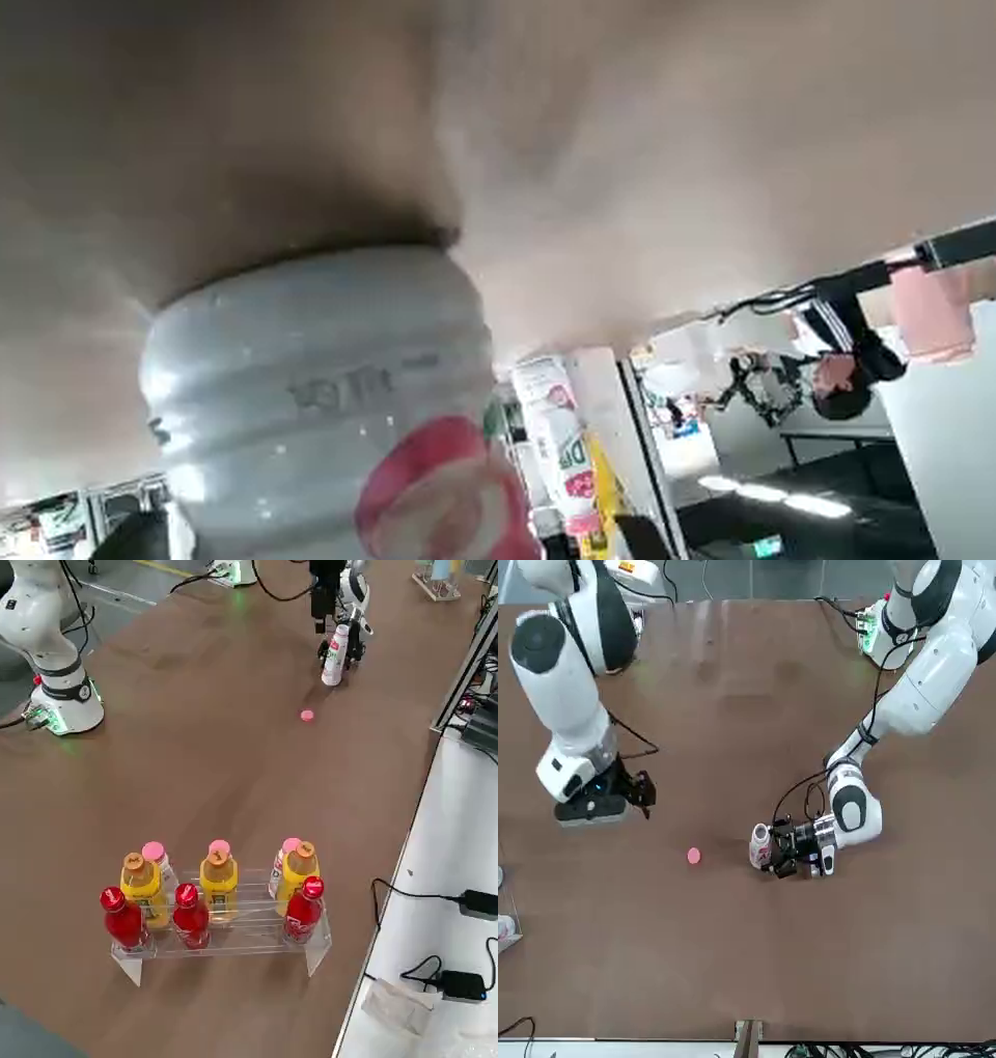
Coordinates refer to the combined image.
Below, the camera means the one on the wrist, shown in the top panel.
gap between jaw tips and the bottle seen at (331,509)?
4.1 cm in a straight line.
